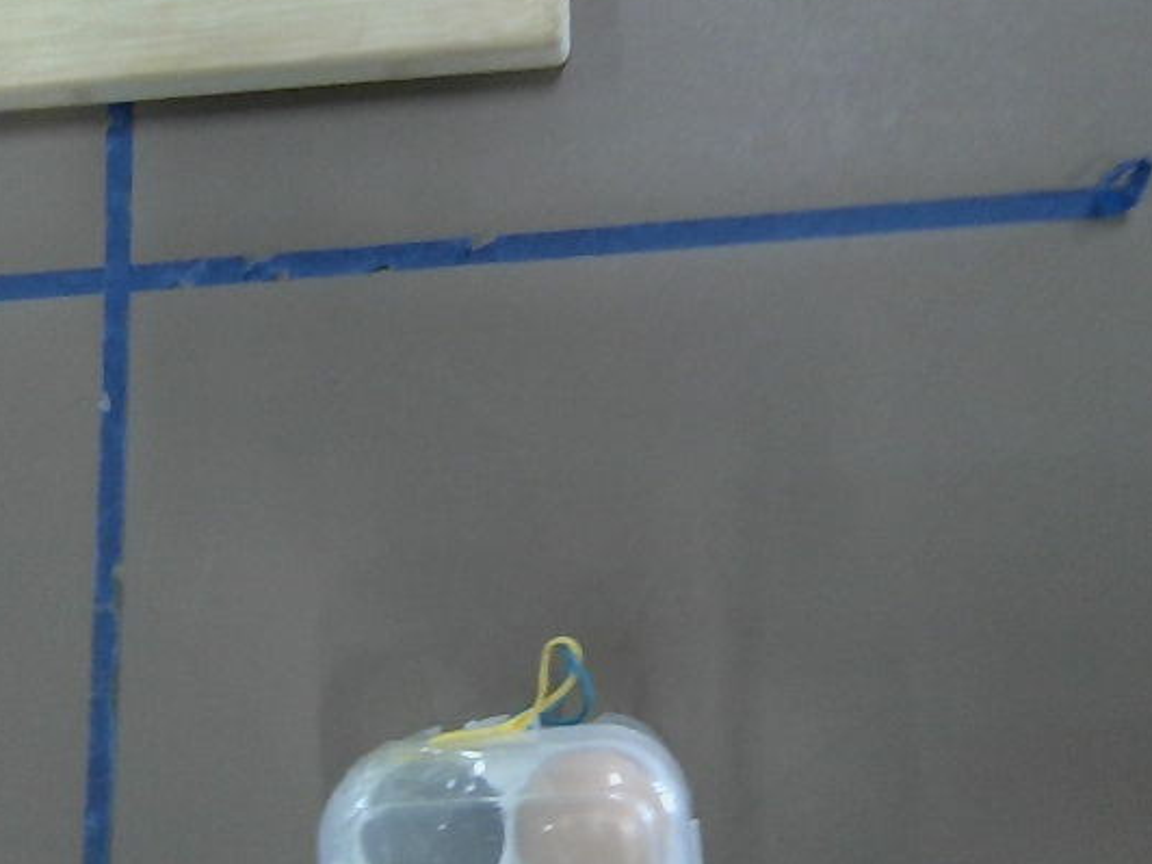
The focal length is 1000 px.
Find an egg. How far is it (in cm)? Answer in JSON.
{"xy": [592, 817], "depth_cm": 26.7}
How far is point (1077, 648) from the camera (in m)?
0.309
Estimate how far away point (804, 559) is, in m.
0.321
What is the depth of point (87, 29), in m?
0.359
